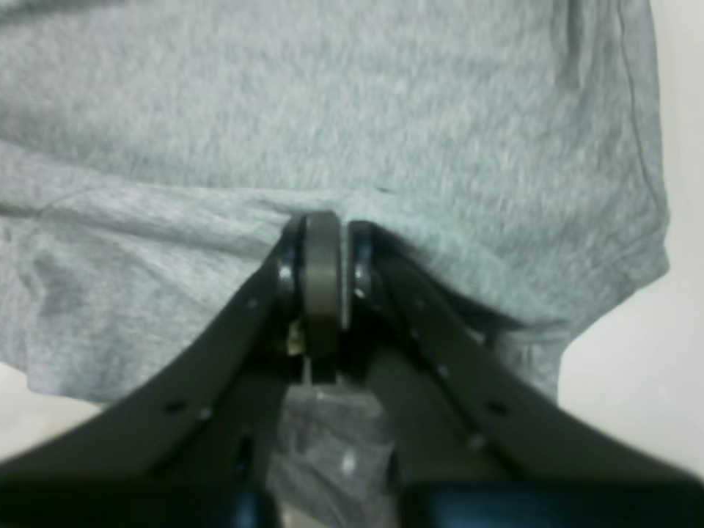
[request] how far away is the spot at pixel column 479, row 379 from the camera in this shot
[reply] The spot at pixel column 479, row 379 has a depth from the camera of 0.064 m.
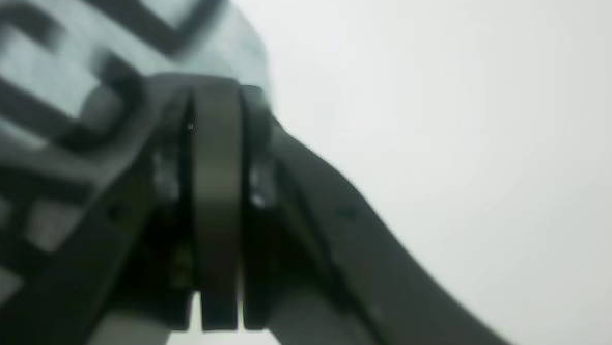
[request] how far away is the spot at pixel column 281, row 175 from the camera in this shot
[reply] The spot at pixel column 281, row 175 has a depth from the camera of 0.091 m.
